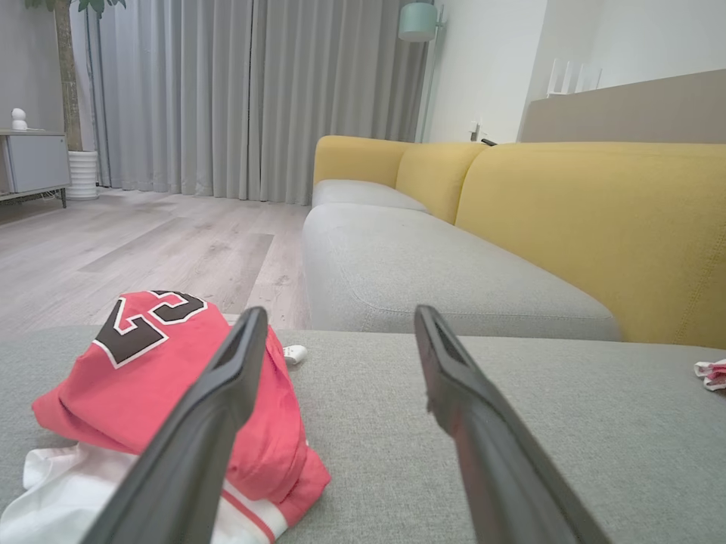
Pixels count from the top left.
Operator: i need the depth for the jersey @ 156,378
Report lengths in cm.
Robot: 23.1 centimetres
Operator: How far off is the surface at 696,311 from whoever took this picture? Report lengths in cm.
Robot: 67.2 centimetres
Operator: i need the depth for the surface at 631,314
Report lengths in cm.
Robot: 76.2 centimetres
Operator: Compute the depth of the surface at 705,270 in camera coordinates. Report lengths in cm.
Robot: 65.6 centimetres
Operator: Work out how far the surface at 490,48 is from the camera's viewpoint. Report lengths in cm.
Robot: 219.7 centimetres
